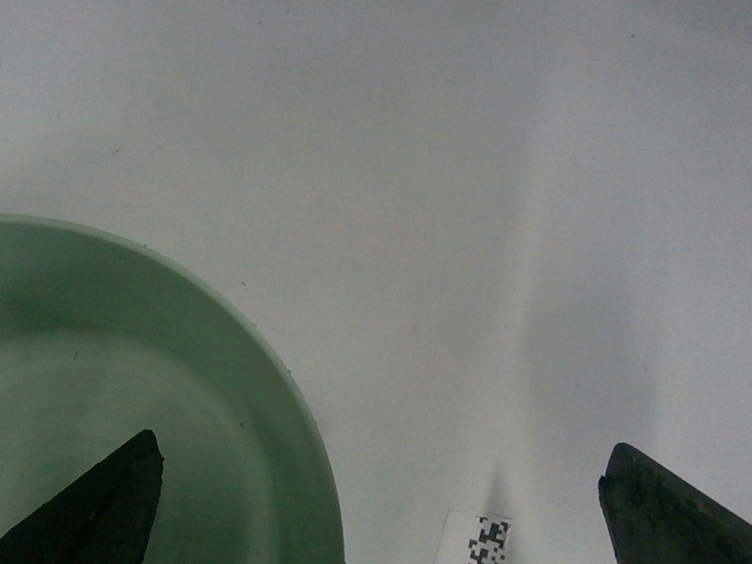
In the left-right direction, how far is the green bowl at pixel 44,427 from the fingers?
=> 7.9 cm to the left
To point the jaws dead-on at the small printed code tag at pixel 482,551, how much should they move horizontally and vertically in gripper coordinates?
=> 2.7 cm to the right / 4.5 cm down
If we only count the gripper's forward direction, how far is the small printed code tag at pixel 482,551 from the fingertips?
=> About 1.2 cm
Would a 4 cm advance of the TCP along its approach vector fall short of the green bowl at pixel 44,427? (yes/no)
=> No
